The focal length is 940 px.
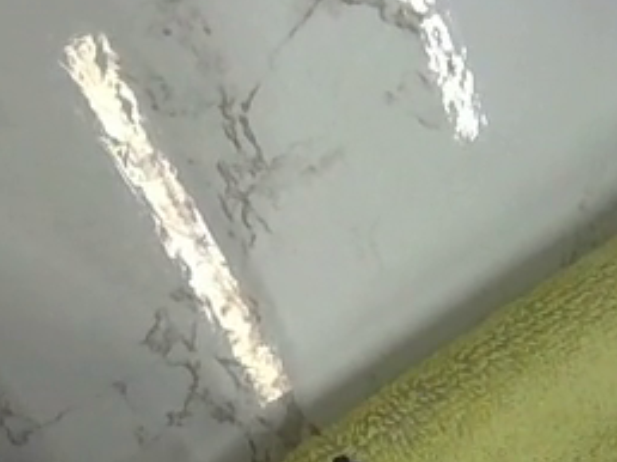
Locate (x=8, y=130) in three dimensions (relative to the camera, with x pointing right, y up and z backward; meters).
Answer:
(-0.042, 0.014, -0.131)

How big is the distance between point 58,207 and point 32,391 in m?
0.029

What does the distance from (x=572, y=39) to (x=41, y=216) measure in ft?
0.338

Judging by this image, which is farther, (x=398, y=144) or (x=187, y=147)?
(x=398, y=144)

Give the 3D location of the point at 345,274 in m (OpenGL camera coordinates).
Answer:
(0.006, -0.008, -0.166)

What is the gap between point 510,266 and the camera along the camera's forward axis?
7.34 inches

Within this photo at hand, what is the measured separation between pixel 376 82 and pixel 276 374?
0.170 ft

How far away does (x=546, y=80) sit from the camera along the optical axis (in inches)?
7.12

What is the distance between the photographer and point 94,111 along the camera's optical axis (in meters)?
0.137

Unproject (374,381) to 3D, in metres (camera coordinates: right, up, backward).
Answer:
(0.012, -0.028, -0.175)

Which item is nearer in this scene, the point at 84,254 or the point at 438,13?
the point at 84,254

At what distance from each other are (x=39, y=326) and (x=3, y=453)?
0.021 m

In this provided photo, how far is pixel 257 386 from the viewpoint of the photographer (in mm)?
162

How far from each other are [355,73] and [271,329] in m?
0.044

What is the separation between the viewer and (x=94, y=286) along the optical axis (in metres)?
0.142

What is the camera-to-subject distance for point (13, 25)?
129mm

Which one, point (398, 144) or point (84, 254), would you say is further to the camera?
point (398, 144)

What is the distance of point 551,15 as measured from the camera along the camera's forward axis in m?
0.178

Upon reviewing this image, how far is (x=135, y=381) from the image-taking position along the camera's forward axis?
5.86 inches

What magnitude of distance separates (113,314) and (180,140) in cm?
2.9

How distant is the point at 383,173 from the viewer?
166 millimetres
